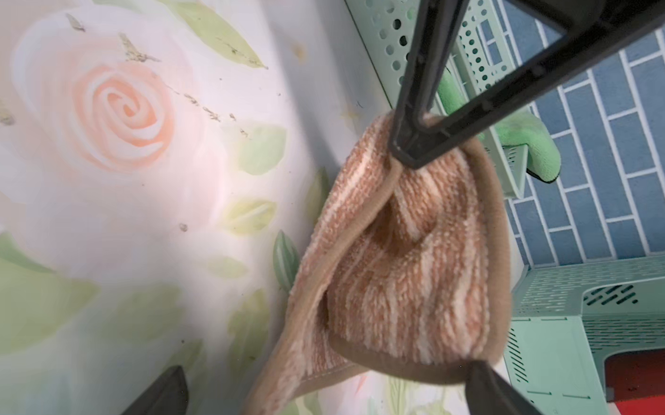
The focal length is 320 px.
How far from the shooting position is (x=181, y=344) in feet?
0.427

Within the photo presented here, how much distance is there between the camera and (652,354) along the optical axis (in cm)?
42.9

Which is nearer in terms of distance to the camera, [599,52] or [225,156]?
[599,52]

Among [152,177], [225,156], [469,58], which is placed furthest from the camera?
[469,58]

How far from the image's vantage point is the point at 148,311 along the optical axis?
0.405ft

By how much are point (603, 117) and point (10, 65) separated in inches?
27.25

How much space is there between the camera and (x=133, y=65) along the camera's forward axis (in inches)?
5.36

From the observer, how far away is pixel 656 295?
51.5cm

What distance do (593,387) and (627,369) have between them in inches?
3.54

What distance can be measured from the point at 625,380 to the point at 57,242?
550 millimetres

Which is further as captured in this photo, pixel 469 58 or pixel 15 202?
pixel 469 58

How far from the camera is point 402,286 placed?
0.419ft

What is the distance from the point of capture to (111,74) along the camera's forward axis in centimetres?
12.8

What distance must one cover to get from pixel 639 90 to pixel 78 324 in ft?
2.289

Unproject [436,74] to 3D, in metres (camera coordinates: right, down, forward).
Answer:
(0.042, -0.051, 0.130)

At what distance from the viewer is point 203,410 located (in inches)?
5.18

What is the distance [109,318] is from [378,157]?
0.125 m

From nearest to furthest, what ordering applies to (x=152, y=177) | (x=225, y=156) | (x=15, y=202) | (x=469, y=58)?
(x=15, y=202), (x=152, y=177), (x=225, y=156), (x=469, y=58)

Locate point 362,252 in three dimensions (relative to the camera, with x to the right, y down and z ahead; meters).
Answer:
(0.014, 0.019, 0.150)

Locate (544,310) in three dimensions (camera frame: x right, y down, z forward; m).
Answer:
(0.259, 0.116, 0.411)

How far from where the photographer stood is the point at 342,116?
25.7 centimetres

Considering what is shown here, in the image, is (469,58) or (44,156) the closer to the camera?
(44,156)

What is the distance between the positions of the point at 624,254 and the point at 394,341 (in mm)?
631
